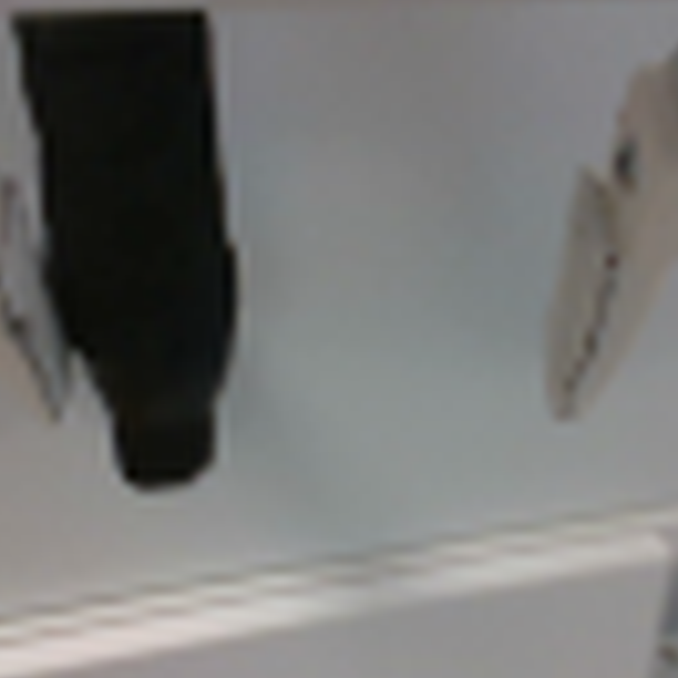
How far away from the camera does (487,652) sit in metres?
0.355

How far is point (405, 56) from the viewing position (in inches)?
10.06

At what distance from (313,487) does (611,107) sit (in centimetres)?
13.6

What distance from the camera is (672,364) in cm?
33.7

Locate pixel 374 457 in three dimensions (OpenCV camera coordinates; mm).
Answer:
(11, 35, 320)

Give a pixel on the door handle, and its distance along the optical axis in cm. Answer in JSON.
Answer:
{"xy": [128, 241], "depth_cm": 17.8}

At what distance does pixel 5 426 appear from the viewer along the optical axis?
0.282m

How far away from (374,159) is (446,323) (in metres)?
0.056

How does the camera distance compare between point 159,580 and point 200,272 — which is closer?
point 200,272

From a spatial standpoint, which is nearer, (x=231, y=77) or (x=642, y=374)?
(x=231, y=77)

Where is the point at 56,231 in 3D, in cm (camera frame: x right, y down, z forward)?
(-4.7, -1.8, 18.0)

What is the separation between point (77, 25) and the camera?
157mm

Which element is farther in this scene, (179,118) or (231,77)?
(231,77)

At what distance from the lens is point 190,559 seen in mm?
323

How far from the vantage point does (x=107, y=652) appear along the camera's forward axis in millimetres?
317

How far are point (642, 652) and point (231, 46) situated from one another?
25.5cm

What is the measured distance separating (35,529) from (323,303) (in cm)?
10.4

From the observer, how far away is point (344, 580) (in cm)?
33.7
